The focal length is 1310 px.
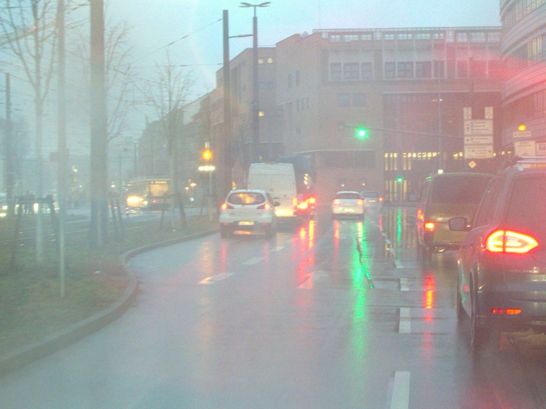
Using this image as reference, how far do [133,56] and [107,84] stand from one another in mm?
3570

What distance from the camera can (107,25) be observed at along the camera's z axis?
30.2 m

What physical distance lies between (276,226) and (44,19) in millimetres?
20673

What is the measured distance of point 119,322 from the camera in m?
14.1

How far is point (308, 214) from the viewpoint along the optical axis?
160 feet

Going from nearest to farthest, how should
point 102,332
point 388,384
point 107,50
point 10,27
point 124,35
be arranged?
point 388,384 → point 102,332 → point 10,27 → point 107,50 → point 124,35

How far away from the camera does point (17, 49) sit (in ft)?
70.1

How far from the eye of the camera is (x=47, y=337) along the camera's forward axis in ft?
39.1

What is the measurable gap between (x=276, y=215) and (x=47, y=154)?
67.1 feet

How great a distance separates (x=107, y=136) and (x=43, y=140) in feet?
28.4

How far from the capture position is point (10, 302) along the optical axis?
50.6 ft

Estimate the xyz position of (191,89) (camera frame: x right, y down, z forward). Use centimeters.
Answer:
(-275, -389, 4426)

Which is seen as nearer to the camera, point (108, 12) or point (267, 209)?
point (108, 12)

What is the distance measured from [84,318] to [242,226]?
28.5m

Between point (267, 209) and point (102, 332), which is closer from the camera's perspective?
point (102, 332)

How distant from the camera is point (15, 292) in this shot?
17991 mm

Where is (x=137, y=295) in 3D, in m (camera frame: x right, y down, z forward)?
(-1.67, 1.12, 16.22)

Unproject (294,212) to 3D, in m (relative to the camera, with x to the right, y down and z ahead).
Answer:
(0.81, 0.30, 48.89)

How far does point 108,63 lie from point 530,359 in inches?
816

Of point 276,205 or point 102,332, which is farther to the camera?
point 276,205

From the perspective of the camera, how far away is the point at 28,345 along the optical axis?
11.4 m

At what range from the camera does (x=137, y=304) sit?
15765 millimetres

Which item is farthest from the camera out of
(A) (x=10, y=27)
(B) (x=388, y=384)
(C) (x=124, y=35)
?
(C) (x=124, y=35)
